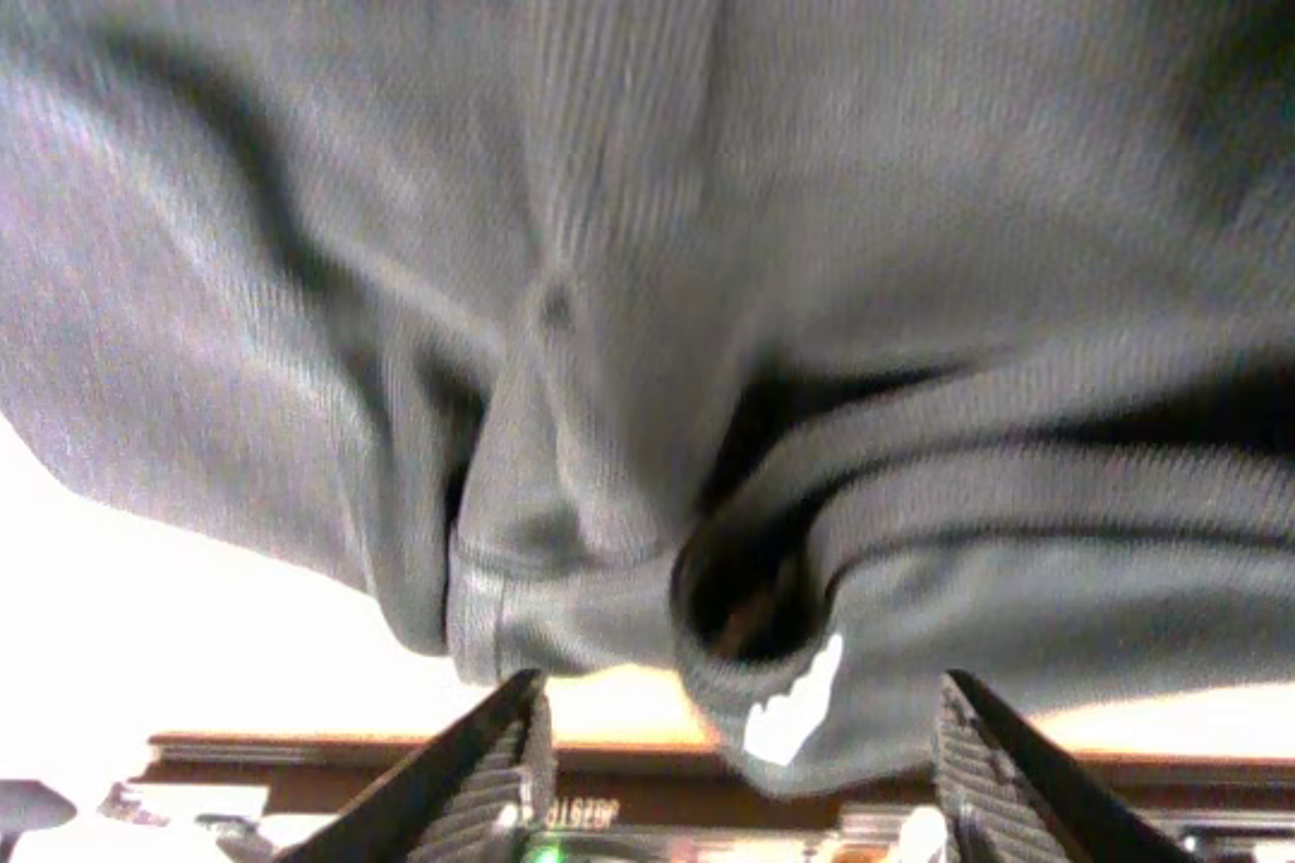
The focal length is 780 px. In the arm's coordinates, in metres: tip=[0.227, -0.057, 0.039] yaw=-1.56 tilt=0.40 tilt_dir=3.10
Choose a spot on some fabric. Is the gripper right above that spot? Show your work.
Fabric: at (965, 310)
Spot straight below the gripper: (753, 416)
Gap right in the picture: about 0.029 m
Gap up in the picture: about 0.023 m
Picture right, in the arm's axes = (cos(yaw), sin(yaw)) = (cos(-1.56), sin(-1.56)) = (0.011, -1.000)
Picture up, in the arm's axes = (-sin(yaw), cos(yaw)) = (1.000, 0.011)
Move = gap right * picture right + gap up * picture up = 0.029 * (0.011, -1.000) + 0.023 * (1.000, 0.011) = (0.023, -0.029) m
Goal = tip + move = (0.227, -0.057) + (0.023, -0.029) = (0.250, -0.086) m
Length of the move = sqrt(0.023^2 + (-0.029)^2) = 0.037 m
Lined up (within 0.02 m)? 0.037 >= 0.02, so no
